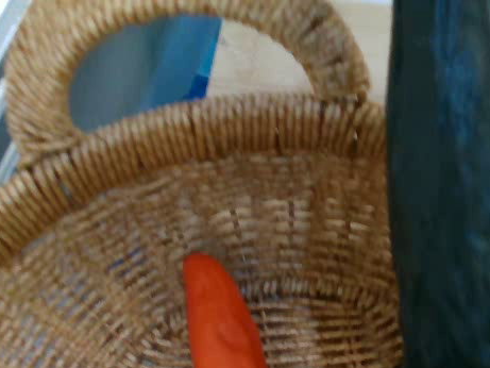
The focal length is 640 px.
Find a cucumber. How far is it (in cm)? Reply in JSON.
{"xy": [471, 245], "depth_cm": 12.4}
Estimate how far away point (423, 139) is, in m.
0.13
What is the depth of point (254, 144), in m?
0.22
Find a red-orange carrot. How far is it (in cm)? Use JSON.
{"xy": [223, 340], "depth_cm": 23.1}
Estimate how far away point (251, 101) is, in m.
0.21
